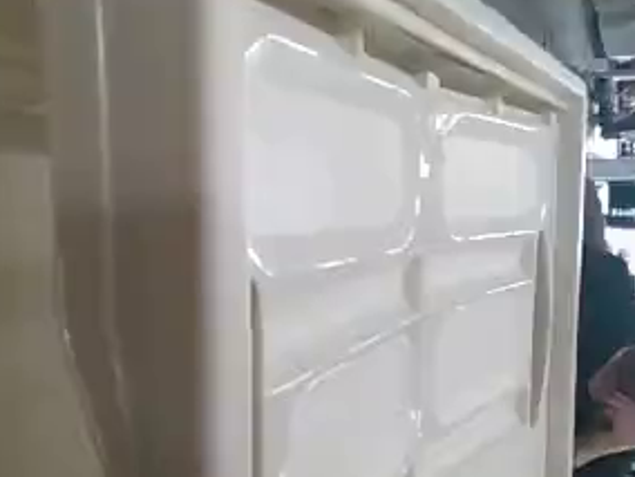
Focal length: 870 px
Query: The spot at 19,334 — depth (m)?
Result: 0.386
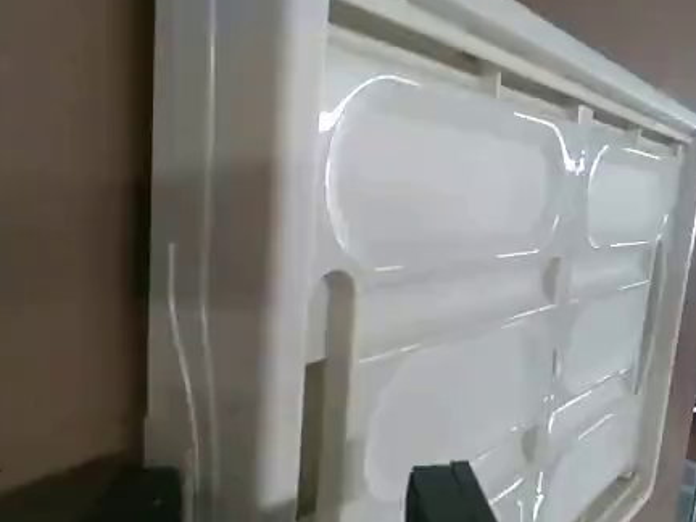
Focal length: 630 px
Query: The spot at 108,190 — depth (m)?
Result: 0.151
